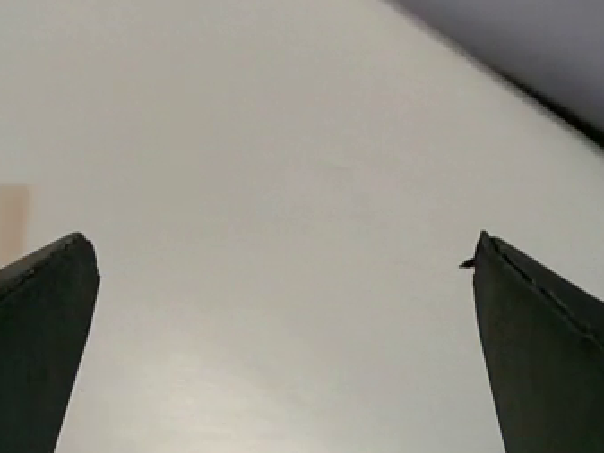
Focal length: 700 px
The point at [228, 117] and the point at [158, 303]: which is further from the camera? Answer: The point at [228, 117]
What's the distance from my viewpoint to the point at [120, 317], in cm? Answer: Approximately 43.7 cm
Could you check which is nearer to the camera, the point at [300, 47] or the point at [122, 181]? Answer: The point at [122, 181]
